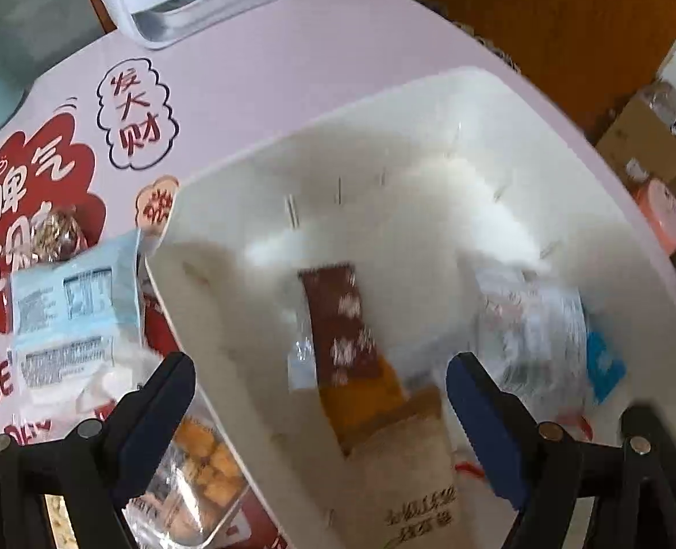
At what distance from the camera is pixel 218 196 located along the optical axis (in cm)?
18.1

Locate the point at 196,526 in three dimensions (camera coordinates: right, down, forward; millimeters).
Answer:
(-76, 142, 150)

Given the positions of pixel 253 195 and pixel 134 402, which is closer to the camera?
pixel 134 402

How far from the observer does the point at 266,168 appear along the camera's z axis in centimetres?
18.4

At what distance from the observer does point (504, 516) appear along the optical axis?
17.8 centimetres

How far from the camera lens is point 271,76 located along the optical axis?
0.32 metres

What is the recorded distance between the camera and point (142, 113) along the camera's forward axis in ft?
0.98

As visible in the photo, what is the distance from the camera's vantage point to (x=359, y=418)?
189 millimetres

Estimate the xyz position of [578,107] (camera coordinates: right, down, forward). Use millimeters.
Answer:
(1159, -770, 1255)

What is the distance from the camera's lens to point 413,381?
19.6 centimetres

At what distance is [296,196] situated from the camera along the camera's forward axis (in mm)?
220

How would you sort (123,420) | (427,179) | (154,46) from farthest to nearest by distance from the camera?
(154,46) > (427,179) > (123,420)

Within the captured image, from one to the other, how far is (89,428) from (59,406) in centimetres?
18.7

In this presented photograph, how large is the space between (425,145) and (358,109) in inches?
3.47

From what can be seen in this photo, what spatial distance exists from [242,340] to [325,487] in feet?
0.35

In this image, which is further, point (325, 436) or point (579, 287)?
point (579, 287)

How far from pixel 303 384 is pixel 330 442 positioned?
0.132ft

